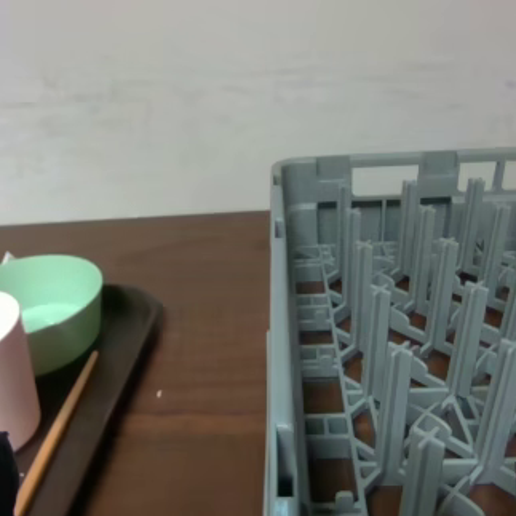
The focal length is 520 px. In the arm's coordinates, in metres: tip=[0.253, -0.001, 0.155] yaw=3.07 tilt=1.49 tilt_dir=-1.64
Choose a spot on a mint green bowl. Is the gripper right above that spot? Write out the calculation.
Mint green bowl: pixel (53, 281)
Going straight down, the gripper lands: below the image
Offset right in the image: about -0.185 m
Offset up in the image: about 0.314 m
Image right, in the arm's axes = (cos(yaw), sin(yaw)) = (cos(3.07), sin(3.07)) = (-0.997, 0.072)
Image up, in the arm's axes = (-sin(yaw), cos(yaw)) = (-0.072, -0.997)
Move = offset right * image right + offset up * image up = -0.185 * (-0.997, 0.072) + 0.314 * (-0.072, -0.997) = (0.162, -0.326) m
Goal = tip + move = (0.253, -0.001) + (0.162, -0.326) = (0.415, -0.327) m
Distance to move = sqrt(0.162^2 + (-0.326)^2) = 0.364 m
Lined up (within 0.02 m)? 0.364 >= 0.02, so no
